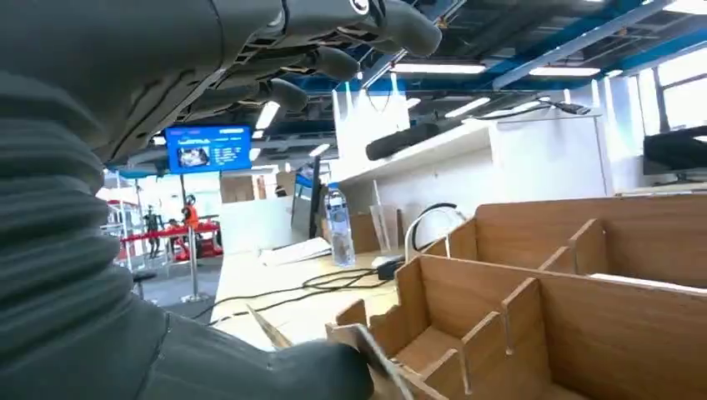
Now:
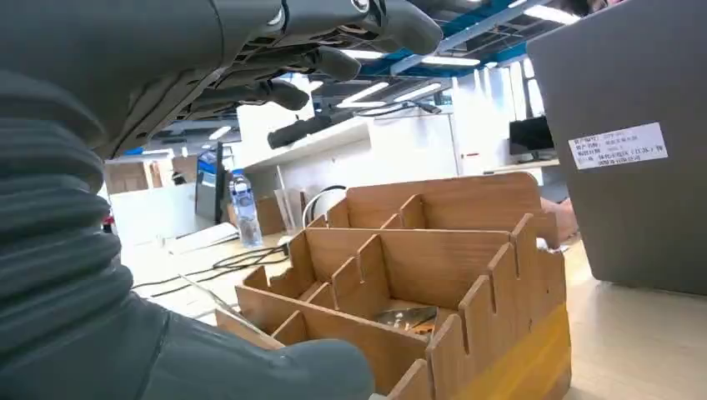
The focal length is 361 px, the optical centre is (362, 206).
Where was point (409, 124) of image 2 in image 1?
[543, 129]
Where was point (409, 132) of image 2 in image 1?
[543, 138]
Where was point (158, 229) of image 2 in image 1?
[258, 239]
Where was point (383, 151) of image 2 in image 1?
[509, 162]
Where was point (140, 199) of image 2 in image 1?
[246, 209]
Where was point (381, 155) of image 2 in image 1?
[506, 168]
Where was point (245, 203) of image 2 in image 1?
[339, 218]
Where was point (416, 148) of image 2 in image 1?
[548, 160]
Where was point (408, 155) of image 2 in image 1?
[537, 168]
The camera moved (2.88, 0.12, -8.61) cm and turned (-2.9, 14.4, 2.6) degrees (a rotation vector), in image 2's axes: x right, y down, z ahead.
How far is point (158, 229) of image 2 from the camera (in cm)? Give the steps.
In image 1: (258, 239)
Lens distortion: small
With the camera's turn undone = (258, 239) rotated by (2.9, -14.4, -2.6) degrees = (152, 231)
Parallax in x = 152 - 158 = -6 px, too small to triangulate
Depth by eye ≈ 142.9 cm
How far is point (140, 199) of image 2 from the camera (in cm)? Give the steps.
In image 1: (246, 209)
Lens distortion: small
With the camera's turn undone = (246, 209) rotated by (2.9, -14.4, -2.6) degrees = (134, 198)
Parallax in x = 134 - 140 = -6 px, too small to triangulate
Depth by eye ≈ 142.9 cm
